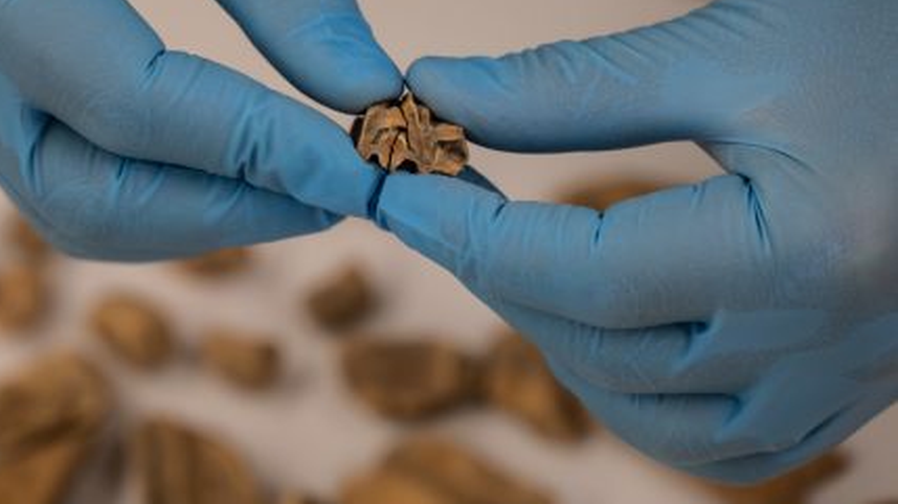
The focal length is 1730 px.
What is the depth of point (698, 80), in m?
0.334
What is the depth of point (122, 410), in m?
0.437
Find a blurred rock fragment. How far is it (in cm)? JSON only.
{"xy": [45, 404], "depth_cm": 42.6}
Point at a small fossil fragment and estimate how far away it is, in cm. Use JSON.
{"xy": [409, 377], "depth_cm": 42.6}
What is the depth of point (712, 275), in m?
0.328
